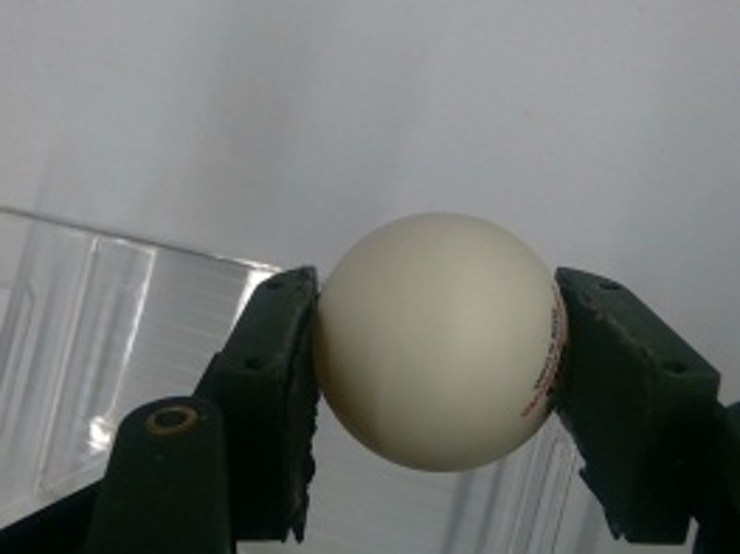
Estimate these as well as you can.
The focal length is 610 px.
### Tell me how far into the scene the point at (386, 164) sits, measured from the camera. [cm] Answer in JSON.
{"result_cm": 31.5}

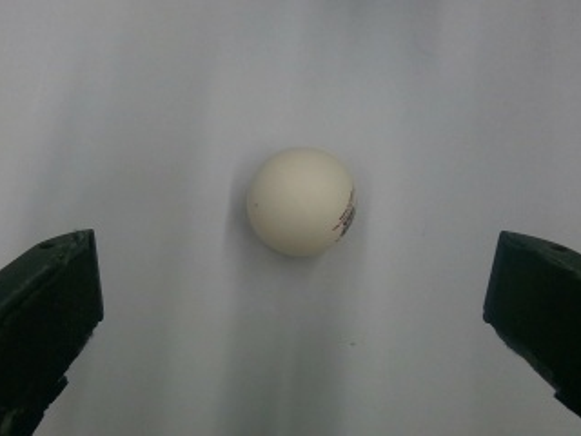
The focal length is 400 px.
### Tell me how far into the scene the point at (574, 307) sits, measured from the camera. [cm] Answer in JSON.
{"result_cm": 7.1}

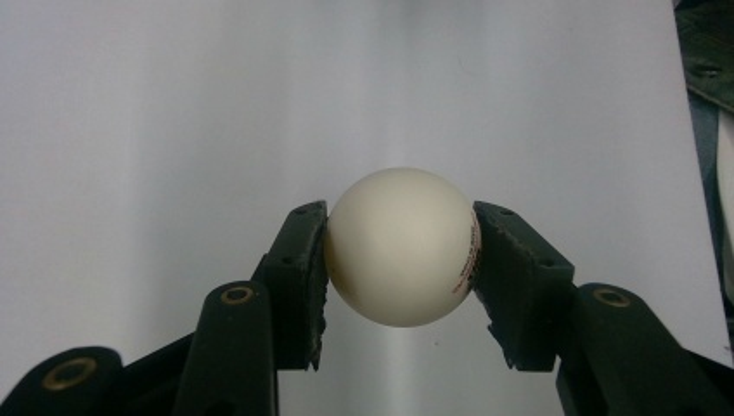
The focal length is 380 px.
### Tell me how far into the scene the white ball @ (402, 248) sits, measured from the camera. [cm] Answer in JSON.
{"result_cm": 7.1}

